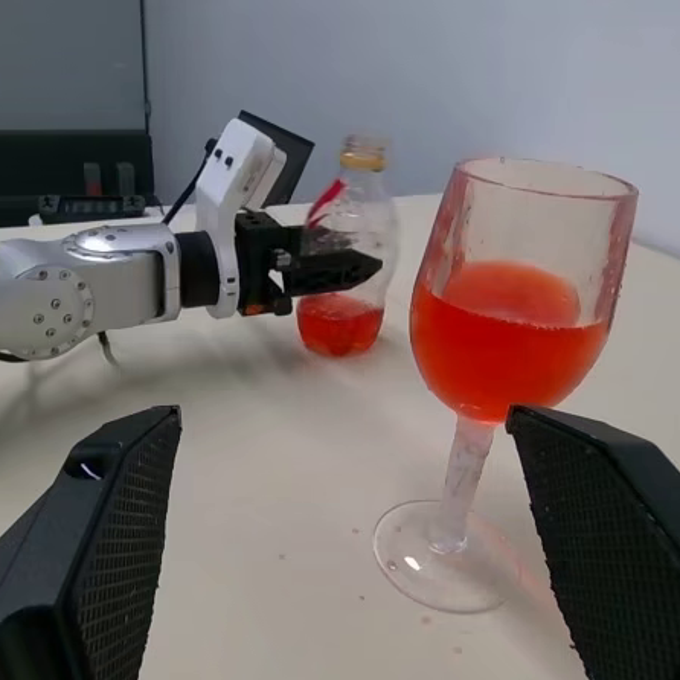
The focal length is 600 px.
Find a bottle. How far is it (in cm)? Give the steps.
Position in the image: (354, 214)
Edges: (341, 355), (358, 136)
Size in pixels = √((358 − 341)² + (355 − 136)²) = 220 px
True size ≈ 15.0 cm
Depth = focal length × true size ÷ size in pixels = 600 × 15.0 ÷ 220 = 40.9 cm
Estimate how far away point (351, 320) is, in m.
0.423
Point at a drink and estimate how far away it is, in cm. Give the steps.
Position in the image: (499, 343)
Edges: (418, 361), (578, 313)
Size in pixels = √((578 − 418)² + (361 − 313)²) = 167 px
True size ≈ 5.6 cm
Depth = focal length × true size ÷ size in pixels = 600 × 5.6 ÷ 167 = 20.1 cm
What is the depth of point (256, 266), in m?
0.387
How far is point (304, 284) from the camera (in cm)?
40.1
